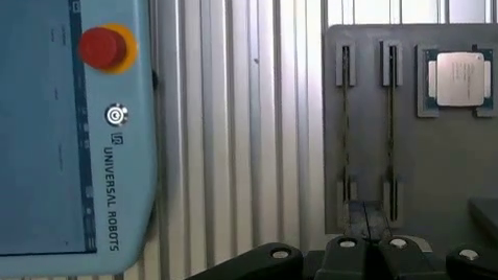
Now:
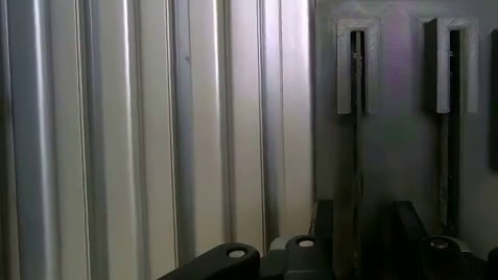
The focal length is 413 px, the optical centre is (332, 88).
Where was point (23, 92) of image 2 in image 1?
[170, 79]
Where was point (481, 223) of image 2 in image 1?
[411, 144]
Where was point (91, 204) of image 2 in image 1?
[205, 138]
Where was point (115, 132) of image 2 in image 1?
[219, 99]
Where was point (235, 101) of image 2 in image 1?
[282, 83]
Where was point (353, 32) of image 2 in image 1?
[343, 47]
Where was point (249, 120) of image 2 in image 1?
[290, 93]
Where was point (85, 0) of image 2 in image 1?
[203, 30]
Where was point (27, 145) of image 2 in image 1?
[172, 107]
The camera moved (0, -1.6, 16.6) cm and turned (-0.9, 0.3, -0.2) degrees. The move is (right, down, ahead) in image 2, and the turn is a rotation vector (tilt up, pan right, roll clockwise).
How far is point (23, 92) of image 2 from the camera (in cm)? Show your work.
Match in image 1: (170, 79)
Lens distortion: small
With the camera's turn undone = (170, 79) rotated by (0.9, -0.3, 0.2) degrees = (167, 72)
Disparity in x = 167 - 23 = 144 px
Pixels from centre = 167 - 332 = -165 px
Depth = (focal length * move right - pixels from centre * move ahead) / disparity = (413 * 0 - (-165) * 16.6) / 144 = (0 - (-2739)) / 144 = 2739 / 144 = 19.0 cm
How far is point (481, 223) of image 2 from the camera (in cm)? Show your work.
Match in image 1: (411, 144)
Lens distortion: small
With the camera's turn undone = (411, 144) rotated by (0.9, -0.3, 0.2) degrees = (408, 138)
Disparity in y = 138 - 223 = -85 px
Pixels from centre = 138 - 88 = 50 px
Depth = (focal length * move down - pixels from centre * move ahead) / disparity = (413 * (-1.6) - 50 * 16.6) / (-85) = (-660.8 - 830) / (-85) = -1490.8 / (-85) = 17.5 cm
